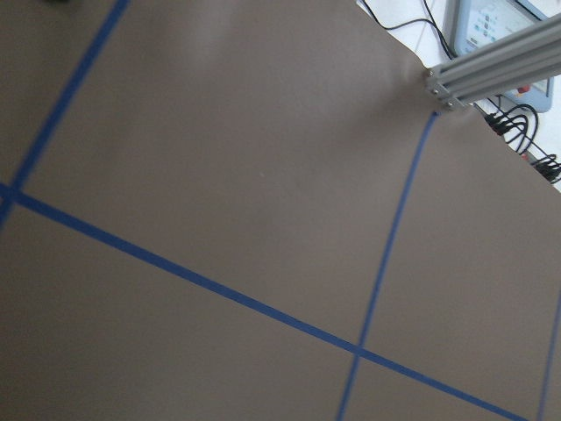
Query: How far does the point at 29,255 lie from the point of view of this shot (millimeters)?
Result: The depth is 341 mm.
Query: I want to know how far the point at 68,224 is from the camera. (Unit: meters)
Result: 0.35 m, roughly.
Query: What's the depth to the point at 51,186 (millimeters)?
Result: I'd say 354 mm.
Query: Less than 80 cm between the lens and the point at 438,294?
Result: yep
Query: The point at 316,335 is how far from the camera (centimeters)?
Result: It's 46 cm away.
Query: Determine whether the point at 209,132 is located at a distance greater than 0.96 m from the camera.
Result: nope
